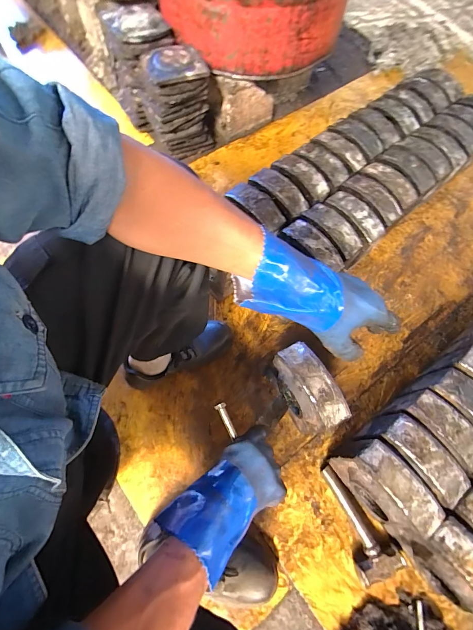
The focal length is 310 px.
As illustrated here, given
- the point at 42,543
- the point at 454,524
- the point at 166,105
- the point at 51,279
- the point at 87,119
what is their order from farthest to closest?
1. the point at 166,105
2. the point at 454,524
3. the point at 51,279
4. the point at 42,543
5. the point at 87,119

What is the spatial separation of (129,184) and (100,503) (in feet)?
1.97

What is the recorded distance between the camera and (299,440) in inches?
29.71

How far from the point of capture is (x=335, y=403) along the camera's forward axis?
1.973ft

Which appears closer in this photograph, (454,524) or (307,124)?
(454,524)

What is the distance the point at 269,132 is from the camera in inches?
45.14

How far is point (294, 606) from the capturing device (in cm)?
63.3

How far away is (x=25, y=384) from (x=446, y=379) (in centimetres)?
72.8

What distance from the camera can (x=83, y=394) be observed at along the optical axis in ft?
1.22

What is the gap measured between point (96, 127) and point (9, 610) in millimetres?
429

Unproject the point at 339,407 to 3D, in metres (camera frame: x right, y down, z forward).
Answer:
(0.202, 0.182, 0.605)

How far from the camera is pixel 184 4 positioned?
83.1cm

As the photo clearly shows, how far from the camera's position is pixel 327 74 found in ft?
4.24

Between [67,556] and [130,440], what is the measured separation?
34.4cm

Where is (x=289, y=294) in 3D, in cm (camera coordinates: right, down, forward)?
(5.8, -2.2, 33.5)

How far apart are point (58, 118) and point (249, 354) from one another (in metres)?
0.67

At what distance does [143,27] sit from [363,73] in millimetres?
910

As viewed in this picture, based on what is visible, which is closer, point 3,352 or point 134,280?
point 3,352

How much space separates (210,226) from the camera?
32.6cm

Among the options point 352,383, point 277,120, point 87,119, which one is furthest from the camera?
point 277,120

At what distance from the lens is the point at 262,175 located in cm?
82.2

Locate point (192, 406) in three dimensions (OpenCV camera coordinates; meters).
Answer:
(-0.110, 0.231, 0.773)

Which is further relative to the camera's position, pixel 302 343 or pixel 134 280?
pixel 302 343
